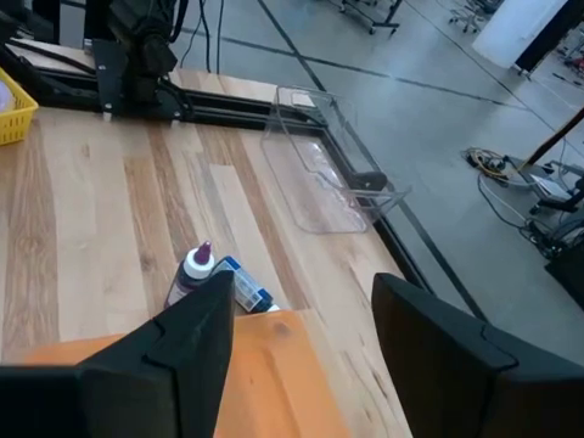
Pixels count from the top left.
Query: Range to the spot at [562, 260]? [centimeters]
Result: 266.6 centimeters
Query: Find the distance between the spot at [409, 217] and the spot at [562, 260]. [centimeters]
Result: 110.9 centimeters
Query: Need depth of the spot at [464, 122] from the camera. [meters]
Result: 4.026 meters
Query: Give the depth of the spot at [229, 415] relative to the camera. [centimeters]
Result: 38.3 centimeters
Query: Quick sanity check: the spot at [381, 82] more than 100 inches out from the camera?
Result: yes
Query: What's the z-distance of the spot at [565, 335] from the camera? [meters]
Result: 2.275 meters
